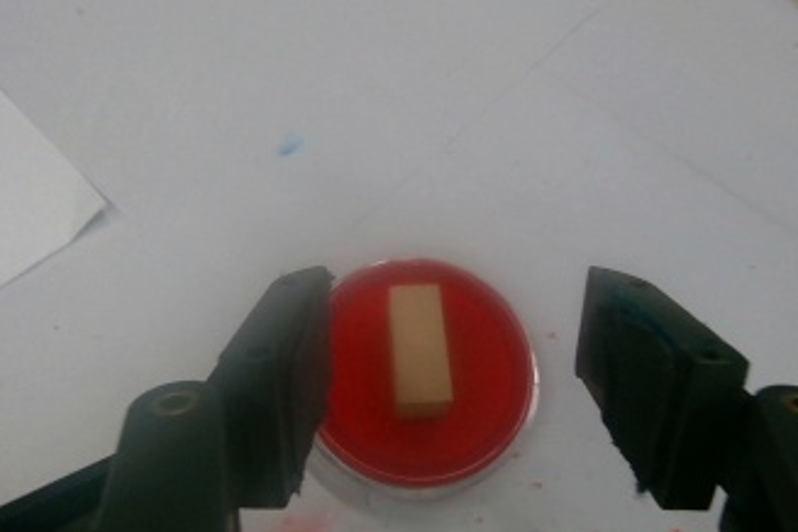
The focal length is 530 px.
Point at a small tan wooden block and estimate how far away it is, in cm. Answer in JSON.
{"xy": [423, 396], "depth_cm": 14.3}
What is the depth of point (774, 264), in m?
0.22
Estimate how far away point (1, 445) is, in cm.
16.3
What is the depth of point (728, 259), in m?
0.22
